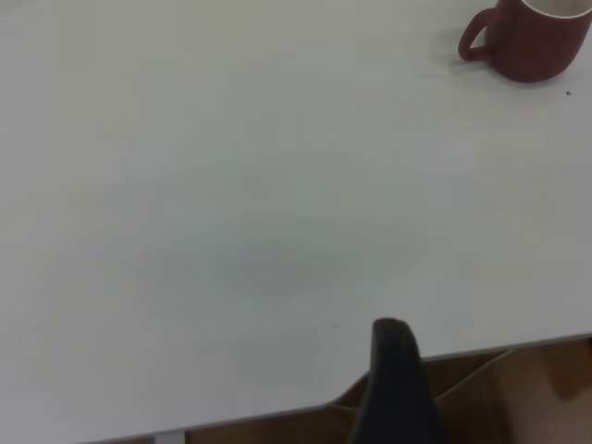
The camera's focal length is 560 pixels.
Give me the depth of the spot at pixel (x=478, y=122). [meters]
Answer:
0.569 meters
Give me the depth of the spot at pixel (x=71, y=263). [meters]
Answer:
0.502 meters
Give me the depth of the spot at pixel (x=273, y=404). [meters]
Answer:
0.449 meters
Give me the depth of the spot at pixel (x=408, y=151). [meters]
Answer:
0.554 meters
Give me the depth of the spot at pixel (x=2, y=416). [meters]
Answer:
0.446 meters
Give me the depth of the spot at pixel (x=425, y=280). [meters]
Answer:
0.493 meters
